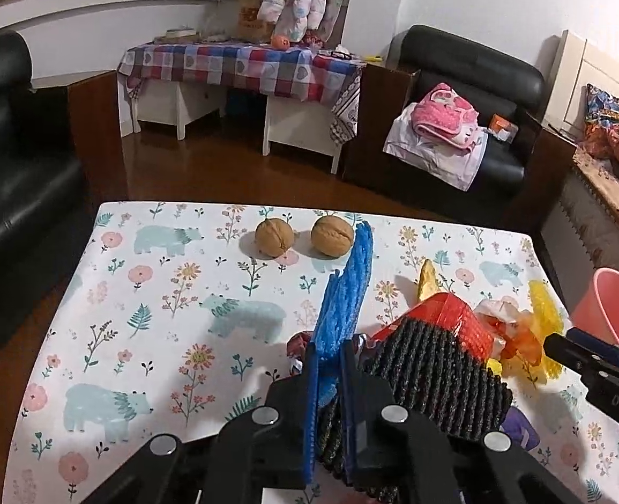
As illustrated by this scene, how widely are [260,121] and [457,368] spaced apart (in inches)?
80.31

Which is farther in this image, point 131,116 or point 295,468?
point 131,116

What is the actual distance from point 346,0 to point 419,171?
116.4cm

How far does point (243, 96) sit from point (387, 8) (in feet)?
3.347

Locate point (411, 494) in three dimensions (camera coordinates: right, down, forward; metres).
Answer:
(0.019, 0.046, 0.048)

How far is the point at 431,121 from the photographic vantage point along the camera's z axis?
1.115m

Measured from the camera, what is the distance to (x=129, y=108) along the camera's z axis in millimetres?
1629

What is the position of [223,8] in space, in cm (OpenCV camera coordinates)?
(-64.8, -175.9, 185.3)

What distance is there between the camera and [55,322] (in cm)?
20.0

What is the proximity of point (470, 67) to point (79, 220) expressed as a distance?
1.801 metres

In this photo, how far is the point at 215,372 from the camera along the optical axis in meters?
0.206

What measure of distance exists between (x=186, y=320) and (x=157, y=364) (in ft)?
0.142

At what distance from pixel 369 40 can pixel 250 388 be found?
191.7 centimetres

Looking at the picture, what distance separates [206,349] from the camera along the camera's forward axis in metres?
0.219

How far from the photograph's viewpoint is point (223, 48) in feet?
4.178

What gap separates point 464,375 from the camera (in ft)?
0.516

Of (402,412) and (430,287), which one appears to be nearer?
(402,412)

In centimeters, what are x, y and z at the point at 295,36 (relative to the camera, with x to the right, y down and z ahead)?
(-8.1, -102.5, 133.5)

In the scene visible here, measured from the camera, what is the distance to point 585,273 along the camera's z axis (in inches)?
31.64

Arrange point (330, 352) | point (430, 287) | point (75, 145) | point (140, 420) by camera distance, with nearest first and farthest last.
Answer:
point (330, 352), point (140, 420), point (430, 287), point (75, 145)

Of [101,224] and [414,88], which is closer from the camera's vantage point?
[101,224]

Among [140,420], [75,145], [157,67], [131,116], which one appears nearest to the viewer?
[140,420]

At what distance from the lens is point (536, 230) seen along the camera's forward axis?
1207 mm
